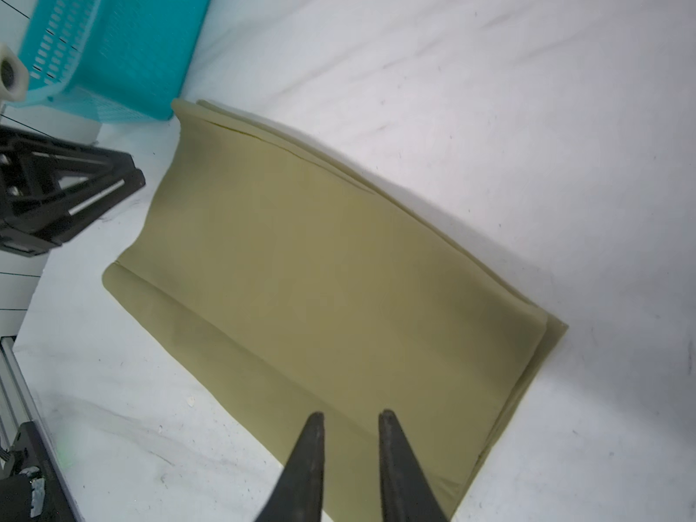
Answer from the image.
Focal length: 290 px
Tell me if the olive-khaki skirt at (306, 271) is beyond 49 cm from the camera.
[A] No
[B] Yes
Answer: A
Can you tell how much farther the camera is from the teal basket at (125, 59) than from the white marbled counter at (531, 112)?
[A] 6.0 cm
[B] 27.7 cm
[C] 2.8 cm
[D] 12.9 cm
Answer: D
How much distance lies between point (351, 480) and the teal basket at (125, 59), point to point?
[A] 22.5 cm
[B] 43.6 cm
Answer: B
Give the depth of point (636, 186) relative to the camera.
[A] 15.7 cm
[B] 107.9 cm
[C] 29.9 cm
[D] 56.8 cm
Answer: A
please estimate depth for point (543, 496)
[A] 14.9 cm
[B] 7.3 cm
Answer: A
